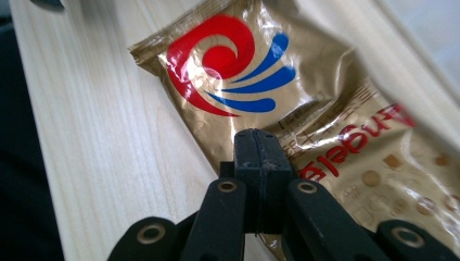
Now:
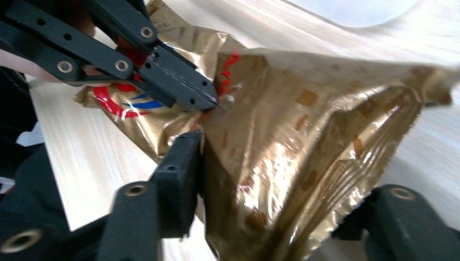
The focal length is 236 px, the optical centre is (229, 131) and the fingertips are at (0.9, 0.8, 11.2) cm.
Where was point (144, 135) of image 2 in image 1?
[226, 142]
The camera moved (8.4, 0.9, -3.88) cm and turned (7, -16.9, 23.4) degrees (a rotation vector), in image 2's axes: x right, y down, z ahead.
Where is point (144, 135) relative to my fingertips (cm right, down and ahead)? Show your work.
In image 1: (226, 142)
Lens distortion: small
With the camera's turn undone = (226, 142) rotated by (-7, 16.9, -23.4) degrees = (307, 157)
Shift in x = 307 - 144 = 163 px
Pixels from centre = 307 - 229 = 78 px
Depth = (focal length * move right - pixels from centre * move ahead) / shift = (236 * 8.4 - 78 * (-3.88)) / 163 = (1982.4 - (-302.64)) / 163 = 2285.04 / 163 = 14.0 cm
Right of the camera = (x - centre x) * depth / focal length = (144 - 229) * 14.0 / 236 = -5.0 cm
Down from the camera = (y - centre y) * depth / focal length = (135 - 131) * 14.0 / 236 = 0.2 cm
Offset = (right, down, depth) - fingertips = (-5.0, 0.2, 14.0) - (0.9, 0.8, 11.2) = (-5.9, -0.6, 2.8) cm
Between the fingers? no
